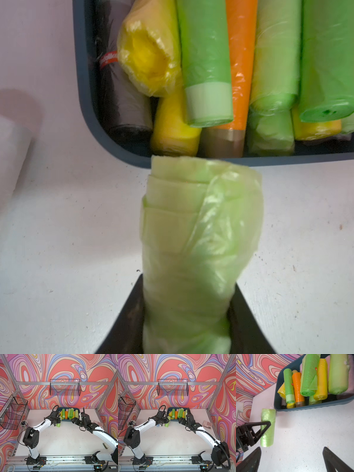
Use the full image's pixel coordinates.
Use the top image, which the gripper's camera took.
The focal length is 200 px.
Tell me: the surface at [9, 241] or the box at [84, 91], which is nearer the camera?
the box at [84, 91]
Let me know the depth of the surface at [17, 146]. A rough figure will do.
15 cm
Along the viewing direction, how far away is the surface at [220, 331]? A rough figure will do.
7 cm
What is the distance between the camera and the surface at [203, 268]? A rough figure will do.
7 cm
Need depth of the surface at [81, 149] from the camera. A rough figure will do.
20 cm
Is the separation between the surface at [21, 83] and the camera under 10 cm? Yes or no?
no
